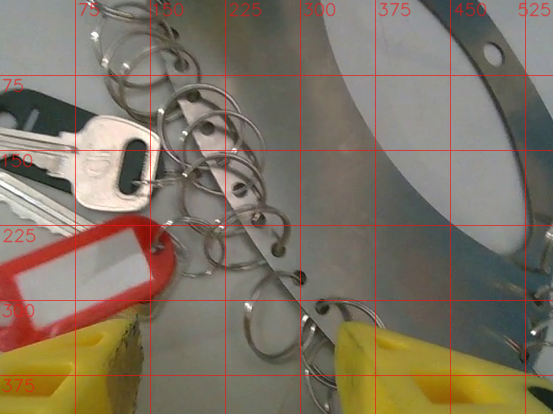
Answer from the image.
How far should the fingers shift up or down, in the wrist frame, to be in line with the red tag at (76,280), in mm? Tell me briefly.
Looks like 6 mm up.
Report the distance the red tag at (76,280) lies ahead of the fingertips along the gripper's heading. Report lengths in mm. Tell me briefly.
Around 13 mm to go.
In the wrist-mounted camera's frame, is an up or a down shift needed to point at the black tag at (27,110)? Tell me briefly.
The answer is up.
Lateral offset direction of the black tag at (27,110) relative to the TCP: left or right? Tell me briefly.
The black tag at (27,110)? left.
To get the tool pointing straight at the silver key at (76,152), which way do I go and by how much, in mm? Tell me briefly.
Jog 42 mm to the left and 32 mm up.
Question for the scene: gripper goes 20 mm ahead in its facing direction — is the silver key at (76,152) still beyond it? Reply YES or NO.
YES.
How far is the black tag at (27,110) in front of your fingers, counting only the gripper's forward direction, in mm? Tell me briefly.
Around 36 mm to go.
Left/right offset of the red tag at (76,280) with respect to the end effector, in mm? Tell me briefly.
About 40 mm to the left, I think.
